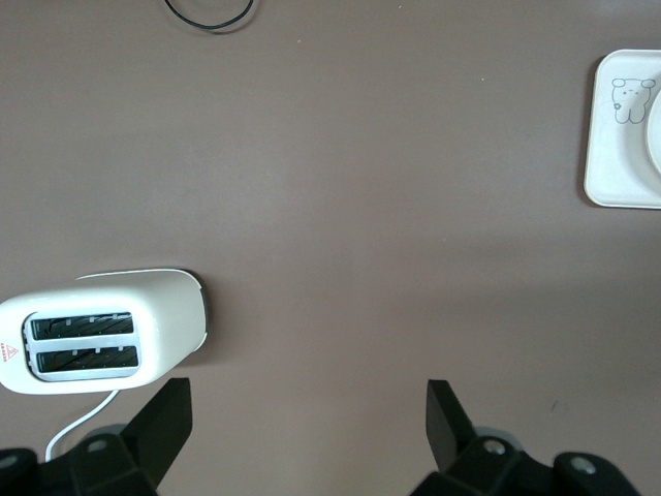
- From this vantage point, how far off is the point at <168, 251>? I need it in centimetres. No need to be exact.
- About 62 cm from the camera.
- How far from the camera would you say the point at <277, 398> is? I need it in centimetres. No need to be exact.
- Looks like 64 cm.
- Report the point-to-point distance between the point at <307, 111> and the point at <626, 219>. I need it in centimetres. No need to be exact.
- Just about 50 cm.
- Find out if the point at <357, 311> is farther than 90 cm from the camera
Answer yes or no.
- No.
